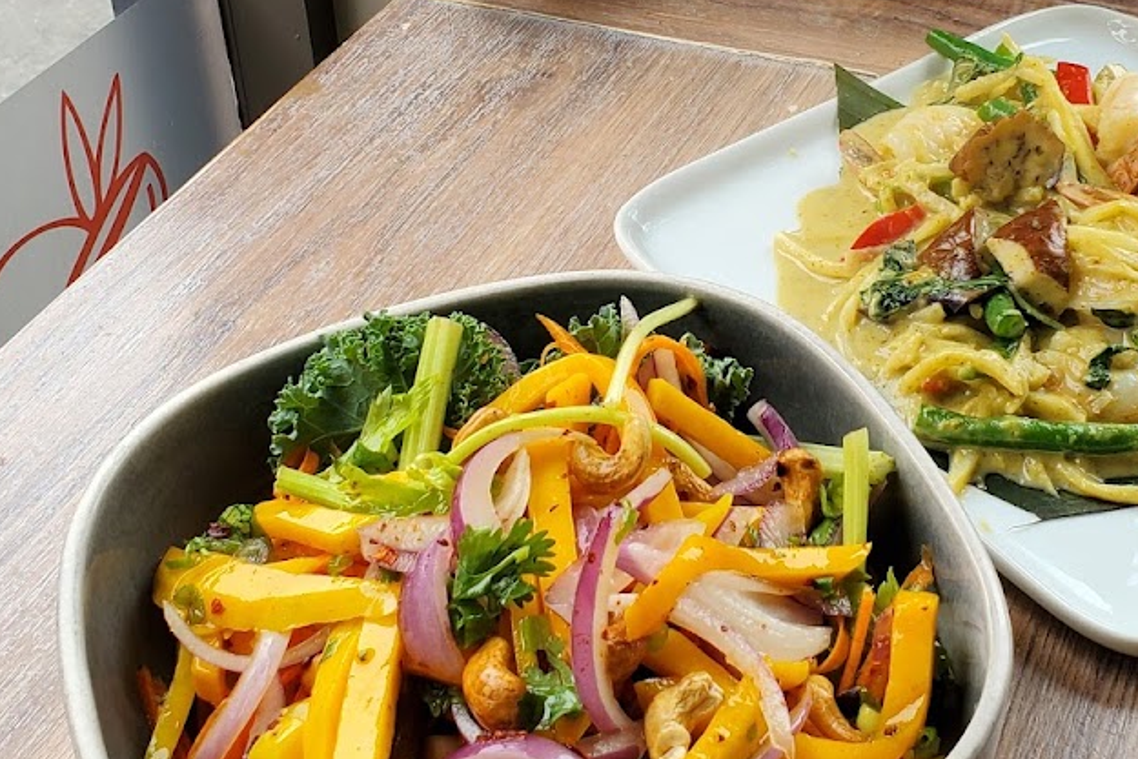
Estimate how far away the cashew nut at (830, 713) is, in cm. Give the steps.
Edges: (814, 674), (856, 740)
Real span ≈ 2.4 cm
Apparent span = √((856 − 814)² + (740 − 674)²) = 78 px
Focal length ≈ 1680 px
Distance = focal length × real span / apparent span = 1680 × 2.4 / 78 = 51.7 cm
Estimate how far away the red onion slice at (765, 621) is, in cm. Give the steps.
Edges: (693, 582), (823, 653)
Real span ≈ 4.7 cm
Apparent span = √((823 − 693)² + (653 − 582)²) = 148 px
Distance = focal length × real span / apparent span = 1680 × 4.7 / 148 = 53.4 cm
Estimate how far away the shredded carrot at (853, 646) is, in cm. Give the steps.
Edges: (872, 588), (844, 690)
Real span ≈ 3.4 cm
Apparent span = √((872 − 844)² + (690 − 588)²) = 106 px
Distance = focal length × real span / apparent span = 1680 × 3.4 / 106 = 53.9 cm
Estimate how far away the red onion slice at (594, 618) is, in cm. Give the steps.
Edges: (603, 513), (605, 732)
Real span ≈ 6.7 cm
Apparent span = √((605 − 603)² + (732 − 513)²) = 219 px
Distance = focal length × real span / apparent span = 1680 × 6.7 / 219 = 51.4 cm
